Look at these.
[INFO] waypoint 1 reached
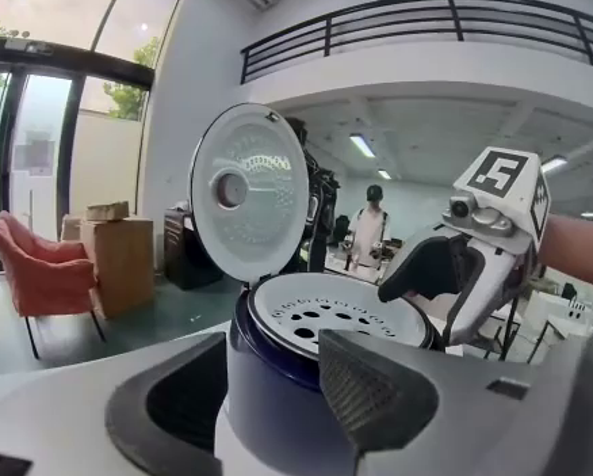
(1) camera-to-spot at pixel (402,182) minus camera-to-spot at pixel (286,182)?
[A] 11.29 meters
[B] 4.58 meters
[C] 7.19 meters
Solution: B
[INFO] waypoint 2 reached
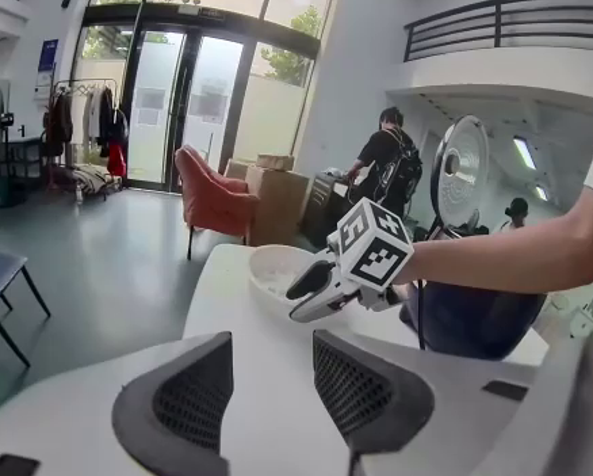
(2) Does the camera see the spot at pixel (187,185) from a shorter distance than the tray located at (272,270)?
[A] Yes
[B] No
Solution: B
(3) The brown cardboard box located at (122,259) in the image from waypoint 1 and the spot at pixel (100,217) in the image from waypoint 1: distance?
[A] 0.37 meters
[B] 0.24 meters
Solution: A
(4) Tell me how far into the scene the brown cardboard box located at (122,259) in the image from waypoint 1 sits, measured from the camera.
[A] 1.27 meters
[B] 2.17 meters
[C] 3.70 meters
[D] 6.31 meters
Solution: A
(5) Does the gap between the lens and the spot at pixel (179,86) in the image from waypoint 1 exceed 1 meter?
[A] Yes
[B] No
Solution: A
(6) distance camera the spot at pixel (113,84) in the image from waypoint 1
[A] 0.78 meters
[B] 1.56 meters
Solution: B
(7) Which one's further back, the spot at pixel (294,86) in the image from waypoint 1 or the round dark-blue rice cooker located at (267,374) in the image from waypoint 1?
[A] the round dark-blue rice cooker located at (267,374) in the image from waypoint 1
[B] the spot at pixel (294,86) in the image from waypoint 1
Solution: B
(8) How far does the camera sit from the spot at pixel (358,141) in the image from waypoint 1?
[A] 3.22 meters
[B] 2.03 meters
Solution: A
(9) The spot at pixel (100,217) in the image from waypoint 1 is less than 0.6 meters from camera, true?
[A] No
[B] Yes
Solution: A
